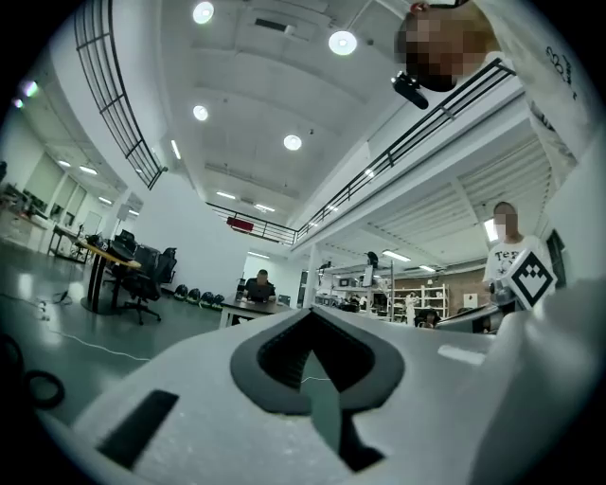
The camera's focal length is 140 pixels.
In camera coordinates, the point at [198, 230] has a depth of 352.5 cm.
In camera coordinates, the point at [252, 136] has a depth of 460.9 cm.
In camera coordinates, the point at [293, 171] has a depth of 604.7 cm.
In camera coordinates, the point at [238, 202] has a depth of 856.6 cm.
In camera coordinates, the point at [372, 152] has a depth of 301.7 cm.
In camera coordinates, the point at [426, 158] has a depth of 136.6 cm.
